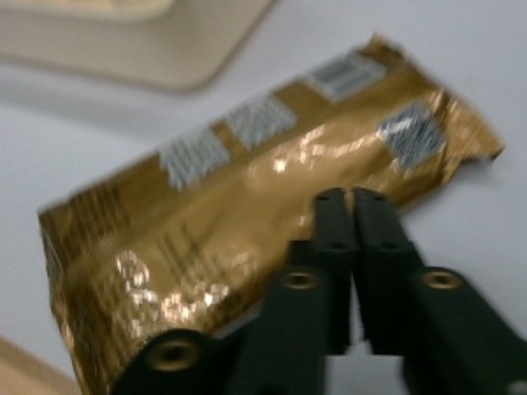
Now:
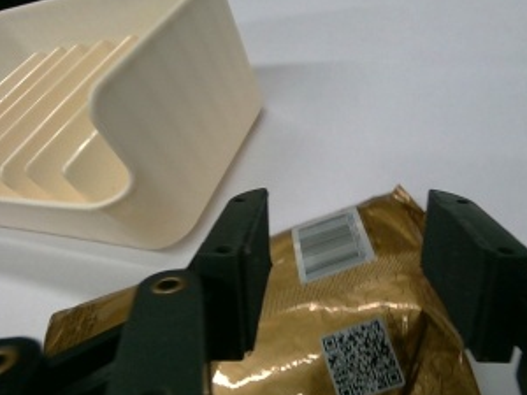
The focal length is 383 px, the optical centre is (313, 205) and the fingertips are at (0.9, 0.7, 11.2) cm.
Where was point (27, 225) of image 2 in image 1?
[27, 51]
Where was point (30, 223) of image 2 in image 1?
[33, 47]
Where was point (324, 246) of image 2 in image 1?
[340, 74]
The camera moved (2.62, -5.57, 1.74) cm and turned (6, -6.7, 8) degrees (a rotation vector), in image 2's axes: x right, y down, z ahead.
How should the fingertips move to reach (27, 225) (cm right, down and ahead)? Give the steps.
Match in image 1: (27, 51)
Lens distortion: small
Corrected for the turn = (27, 51) rotated by (-6, 6.7, -8) degrees = (85, 139)
Disparity in y = 139 - 225 = -86 px
Pixels from centre = 139 - 205 = -66 px
Depth = (focal length · move down - pixels from centre · move ahead) / disparity = (383 · (-5.57) - (-66) · 1.74) / (-86) = (-2133.31 - (-114.84)) / (-86) = -2018.47 / (-86) = 23.5 cm
Right of the camera ≈ -17.8 cm
Down from the camera ≈ 1.3 cm
From the fingertips = (right, down, depth) - fingertips = (-17.8, 1.3, 23.5) - (0.9, 0.7, 11.2) = (-18.7, 0.6, 12.3) cm
Between the fingers? no
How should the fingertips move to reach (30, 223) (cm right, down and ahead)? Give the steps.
Match in image 1: (33, 47)
Lens distortion: small
Corrected for the turn = (33, 47) rotated by (-6, 6.7, -8) degrees = (89, 135)
Disparity in y = 135 - 223 = -88 px
Pixels from centre = 135 - 205 = -70 px
Depth = (focal length · move down - pixels from centre · move ahead) / disparity = (383 · (-5.57) - (-70) · 1.74) / (-88) = (-2133.31 - (-121.8)) / (-88) = -2011.51 / (-88) = 22.9 cm
Right of the camera ≈ -17.1 cm
Down from the camera ≈ 1.1 cm
From the fingertips = (right, down, depth) - fingertips = (-17.1, 1.1, 22.9) - (0.9, 0.7, 11.2) = (-18.0, 0.4, 11.7) cm
Between the fingers? no
